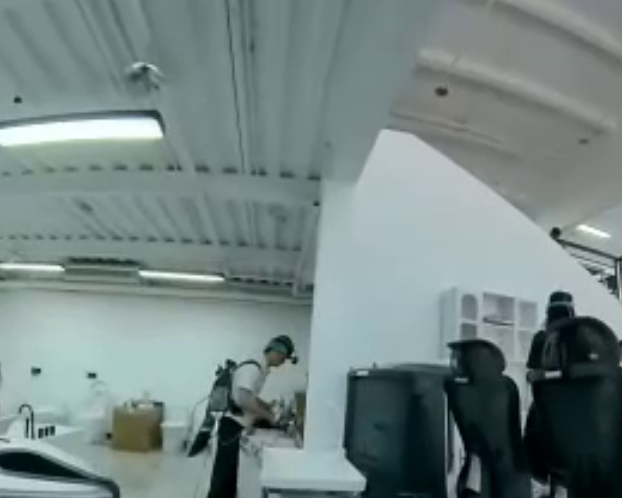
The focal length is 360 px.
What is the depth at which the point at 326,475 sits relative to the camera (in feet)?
4.54

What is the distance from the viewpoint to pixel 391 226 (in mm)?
3465

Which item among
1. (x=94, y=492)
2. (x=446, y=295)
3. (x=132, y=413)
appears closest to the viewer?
(x=94, y=492)

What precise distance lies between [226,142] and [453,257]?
7.563ft

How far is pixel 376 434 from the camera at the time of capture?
1.77m

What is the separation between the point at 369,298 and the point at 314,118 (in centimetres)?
154.6

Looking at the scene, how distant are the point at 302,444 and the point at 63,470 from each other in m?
2.37

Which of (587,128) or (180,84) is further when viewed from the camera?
(587,128)

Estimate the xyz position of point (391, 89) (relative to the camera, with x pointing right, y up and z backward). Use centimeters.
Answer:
(38.2, 78.8, -178.3)

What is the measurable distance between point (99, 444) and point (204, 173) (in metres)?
4.14

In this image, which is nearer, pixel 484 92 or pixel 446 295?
pixel 446 295

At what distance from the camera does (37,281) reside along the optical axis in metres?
4.92

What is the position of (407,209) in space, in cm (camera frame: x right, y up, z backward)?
(94.0, 40.6, -357.7)

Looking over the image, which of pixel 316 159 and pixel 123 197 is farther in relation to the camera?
pixel 123 197

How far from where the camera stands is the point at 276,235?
429.9cm

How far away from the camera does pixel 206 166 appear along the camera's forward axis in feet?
9.90

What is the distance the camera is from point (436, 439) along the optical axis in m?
1.68

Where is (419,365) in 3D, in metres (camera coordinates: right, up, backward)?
(0.609, -0.619, -1.872)

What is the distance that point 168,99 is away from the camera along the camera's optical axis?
7.402ft

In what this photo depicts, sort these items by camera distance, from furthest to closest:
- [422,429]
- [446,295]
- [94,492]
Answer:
[446,295]
[422,429]
[94,492]

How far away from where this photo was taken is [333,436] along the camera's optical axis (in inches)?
81.54

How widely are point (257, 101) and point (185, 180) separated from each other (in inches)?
43.54

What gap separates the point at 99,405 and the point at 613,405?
5.71 meters
